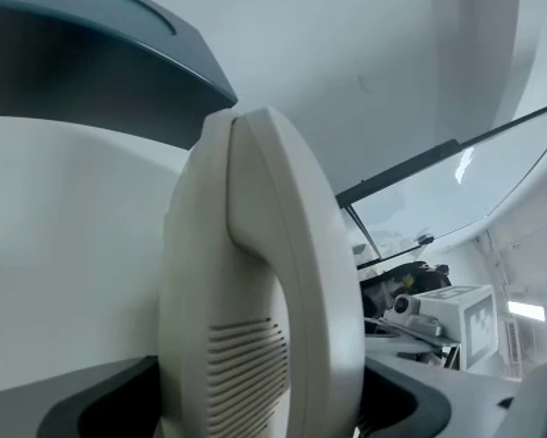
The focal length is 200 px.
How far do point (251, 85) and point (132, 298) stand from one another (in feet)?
1.846

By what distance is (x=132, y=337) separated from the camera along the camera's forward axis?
76 mm

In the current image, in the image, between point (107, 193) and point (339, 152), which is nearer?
point (107, 193)

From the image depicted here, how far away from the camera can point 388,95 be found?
583 millimetres

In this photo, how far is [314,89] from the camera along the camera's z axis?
53.9 cm

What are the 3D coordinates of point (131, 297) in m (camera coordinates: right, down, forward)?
(-0.078, 0.040, 0.087)

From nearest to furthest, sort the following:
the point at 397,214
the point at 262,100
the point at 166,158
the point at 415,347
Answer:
1. the point at 415,347
2. the point at 166,158
3. the point at 262,100
4. the point at 397,214

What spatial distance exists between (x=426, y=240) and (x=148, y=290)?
1.389m

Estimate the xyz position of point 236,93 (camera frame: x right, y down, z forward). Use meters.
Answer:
(-0.090, -0.335, 0.497)

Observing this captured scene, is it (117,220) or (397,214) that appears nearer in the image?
(117,220)

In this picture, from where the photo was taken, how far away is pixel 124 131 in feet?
0.426

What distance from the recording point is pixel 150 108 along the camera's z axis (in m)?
0.126

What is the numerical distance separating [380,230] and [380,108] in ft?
1.472

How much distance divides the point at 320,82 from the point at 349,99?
0.121m

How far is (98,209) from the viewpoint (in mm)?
93

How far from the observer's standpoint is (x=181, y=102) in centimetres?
13.4

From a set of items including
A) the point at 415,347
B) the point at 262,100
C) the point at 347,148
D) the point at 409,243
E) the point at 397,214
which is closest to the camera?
the point at 415,347

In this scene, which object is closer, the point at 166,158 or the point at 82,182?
the point at 82,182

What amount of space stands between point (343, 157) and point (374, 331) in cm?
77.5

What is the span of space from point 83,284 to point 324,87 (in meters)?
0.667

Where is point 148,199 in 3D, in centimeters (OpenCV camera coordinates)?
(-8.7, -1.6, 12.7)

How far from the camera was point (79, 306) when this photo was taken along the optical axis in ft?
0.208

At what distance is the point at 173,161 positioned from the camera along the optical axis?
166 mm
